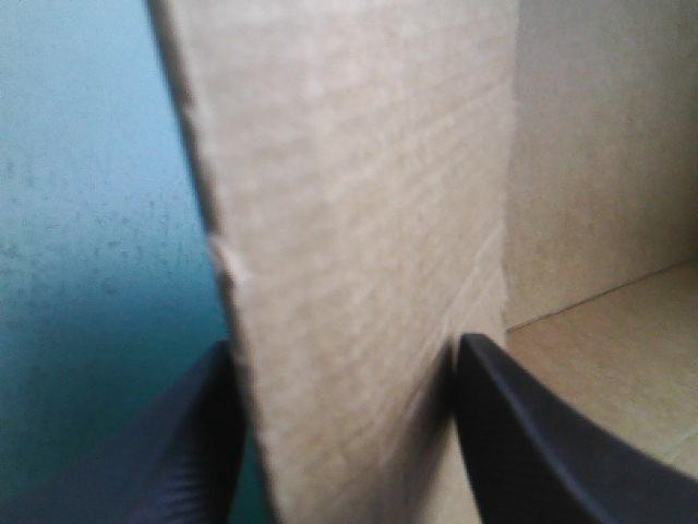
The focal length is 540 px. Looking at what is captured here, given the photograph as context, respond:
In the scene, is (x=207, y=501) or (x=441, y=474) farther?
(x=441, y=474)

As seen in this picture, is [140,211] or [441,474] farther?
[140,211]

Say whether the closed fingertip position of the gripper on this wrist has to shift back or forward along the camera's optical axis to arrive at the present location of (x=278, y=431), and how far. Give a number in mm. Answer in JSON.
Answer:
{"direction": "back", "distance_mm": 42}

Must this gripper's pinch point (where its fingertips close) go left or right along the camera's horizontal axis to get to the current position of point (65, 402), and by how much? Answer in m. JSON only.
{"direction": "left", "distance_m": 0.138}

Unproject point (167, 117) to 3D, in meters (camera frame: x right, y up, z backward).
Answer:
(-0.114, 0.076, -0.348)

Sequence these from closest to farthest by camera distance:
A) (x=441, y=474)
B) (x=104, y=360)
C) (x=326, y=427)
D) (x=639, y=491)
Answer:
(x=639, y=491)
(x=326, y=427)
(x=441, y=474)
(x=104, y=360)

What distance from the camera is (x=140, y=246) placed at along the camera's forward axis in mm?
311

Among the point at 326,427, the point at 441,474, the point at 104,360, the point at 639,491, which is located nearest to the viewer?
the point at 639,491

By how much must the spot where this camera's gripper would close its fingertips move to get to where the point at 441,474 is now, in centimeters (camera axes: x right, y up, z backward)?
(2.0, -2.3, -0.4)

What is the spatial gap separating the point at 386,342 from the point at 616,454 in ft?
0.12

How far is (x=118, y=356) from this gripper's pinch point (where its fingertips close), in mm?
208

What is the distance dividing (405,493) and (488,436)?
0.02 m

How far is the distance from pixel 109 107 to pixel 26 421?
0.18m

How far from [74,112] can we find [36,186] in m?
0.05

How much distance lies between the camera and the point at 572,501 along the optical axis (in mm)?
63

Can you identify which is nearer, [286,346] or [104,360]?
[286,346]

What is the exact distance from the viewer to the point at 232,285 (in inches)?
2.63

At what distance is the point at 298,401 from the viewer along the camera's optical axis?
7.9 cm

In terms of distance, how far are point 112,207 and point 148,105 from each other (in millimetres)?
75

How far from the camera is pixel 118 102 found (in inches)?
13.05

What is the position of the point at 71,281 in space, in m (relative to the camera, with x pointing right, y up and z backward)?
(-0.143, -0.024, -0.285)

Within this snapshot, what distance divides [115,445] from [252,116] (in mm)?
51

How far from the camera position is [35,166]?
29.3cm

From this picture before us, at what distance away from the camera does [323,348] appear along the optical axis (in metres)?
0.08

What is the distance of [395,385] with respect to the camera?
0.320 ft

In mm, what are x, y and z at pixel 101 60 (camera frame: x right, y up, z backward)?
(-149, 107, -335)

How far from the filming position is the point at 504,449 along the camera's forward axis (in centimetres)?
8.9
